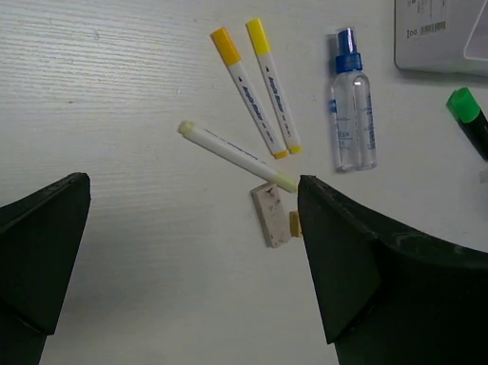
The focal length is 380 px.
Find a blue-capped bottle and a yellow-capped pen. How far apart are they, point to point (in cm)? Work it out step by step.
Blue-capped bottle: pixel (350, 104), depth ≈ 33.8 cm
Yellow-capped pen: pixel (262, 46), depth ≈ 31.9 cm
Gap in the image plane ≈ 9.6 cm
Depth gap = 33.8 − 31.9 = 1.9 cm
Distance = √(gap in the image plane² + depth gap²) = √(9.6² + 1.9²) = 9.8 cm
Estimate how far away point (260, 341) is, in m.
0.332
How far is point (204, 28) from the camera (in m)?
0.302
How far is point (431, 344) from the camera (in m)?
0.065
